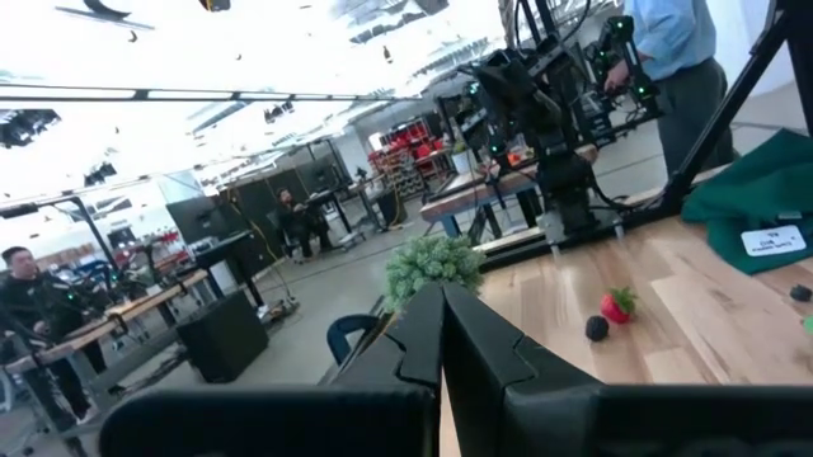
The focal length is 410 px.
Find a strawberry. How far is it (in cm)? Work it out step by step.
Position in the image: (619, 298)
Edge pixels: (606, 317), (631, 292)
Size in pixels = sqrt((631 - 606)^2 + (317 - 292)^2) = 35 px
Actual size: about 3.9 cm
Depth = focal length * actual size / size in pixels = 410 * 3.9 / 35 = 45.7 cm
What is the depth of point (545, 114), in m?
0.611
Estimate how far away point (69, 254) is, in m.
3.831
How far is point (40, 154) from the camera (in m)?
4.083
